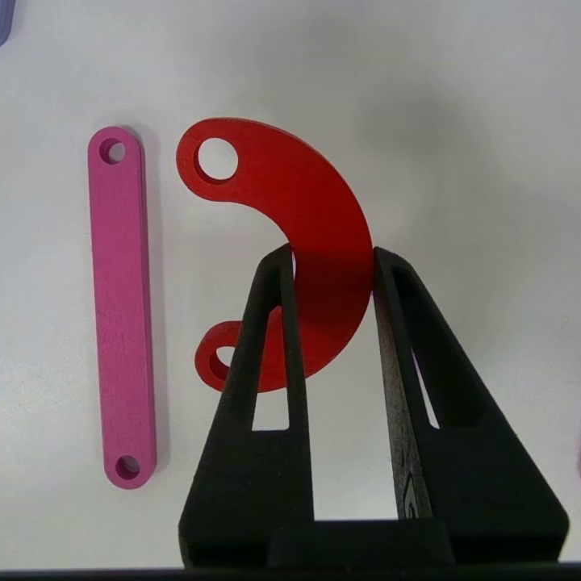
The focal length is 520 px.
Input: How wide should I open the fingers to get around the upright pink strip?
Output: 2.0 cm
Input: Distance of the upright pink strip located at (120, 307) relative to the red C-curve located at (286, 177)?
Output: 9.3 cm
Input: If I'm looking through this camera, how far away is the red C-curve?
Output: 12.1 cm
